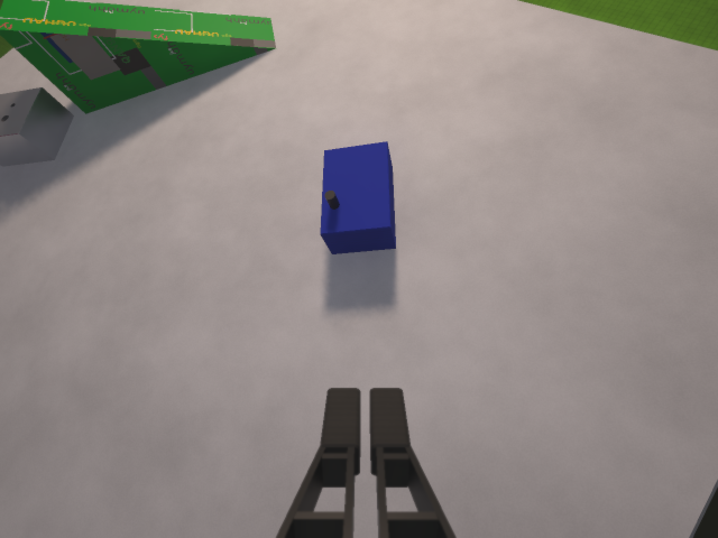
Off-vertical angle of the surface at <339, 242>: 0°
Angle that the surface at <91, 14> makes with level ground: 24°
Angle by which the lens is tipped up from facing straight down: 27°
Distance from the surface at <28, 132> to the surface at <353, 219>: 314 mm
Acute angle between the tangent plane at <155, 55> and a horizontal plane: 90°
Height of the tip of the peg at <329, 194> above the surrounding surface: 11 mm
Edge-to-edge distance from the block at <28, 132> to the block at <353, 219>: 275 mm
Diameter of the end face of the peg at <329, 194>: 6 mm
